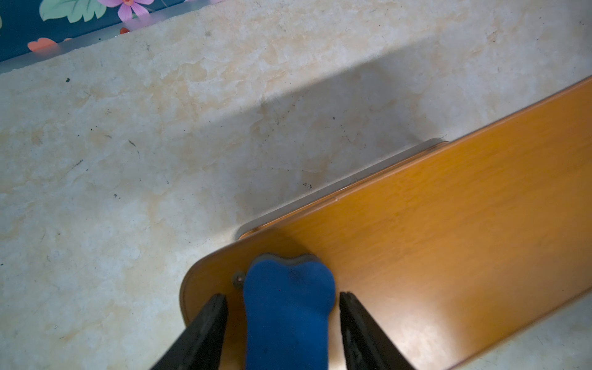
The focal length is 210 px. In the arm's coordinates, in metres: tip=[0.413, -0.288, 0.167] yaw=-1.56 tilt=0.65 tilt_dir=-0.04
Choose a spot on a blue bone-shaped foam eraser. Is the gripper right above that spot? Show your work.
Blue bone-shaped foam eraser: at (287, 320)
Spot straight below the gripper: (286, 303)
Gap right in the picture ≈ 0.000 m
Gap up in the picture ≈ -0.001 m
Picture right, in the arm's axes = (cos(yaw), sin(yaw)) = (cos(-1.56), sin(-1.56)) = (0.011, -1.000)
Picture up, in the arm's axes = (-sin(yaw), cos(yaw)) = (1.000, 0.011)
Move = gap right × picture right + gap up × picture up = 0.000 × (0.011, -1.000) + (-0.001) × (1.000, 0.011) = (-0.001, 0.000) m
Target = tip + move = (0.413, -0.288) + (-0.001, 0.000) = (0.412, -0.288) m
Distance to move = √((-0.001)² + 0.000²) = 0.001 m
Lined up (within 0.02 m)? 0.001 < 0.02, so yes
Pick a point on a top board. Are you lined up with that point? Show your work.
Top board: at (449, 224)
Spot straight below the gripper: (286, 303)
Gap right in the picture ≈ 0.086 m
Gap up in the picture ≈ 0.033 m
Picture right, in the arm's axes = (cos(yaw), sin(yaw)) = (cos(-1.56), sin(-1.56)) = (0.011, -1.000)
Picture up, in the arm's axes = (-sin(yaw), cos(yaw)) = (1.000, 0.011)
Move = gap right × picture right + gap up × picture up = 0.086 × (0.011, -1.000) + 0.033 × (1.000, 0.011) = (0.034, -0.086) m
Target = tip + move = (0.413, -0.288) + (0.034, -0.086) = (0.447, -0.374) m
Distance to move = √(0.034² + (-0.086)²) = 0.092 m
Lined up (within 0.02 m)? 0.092 ≥ 0.02, so no
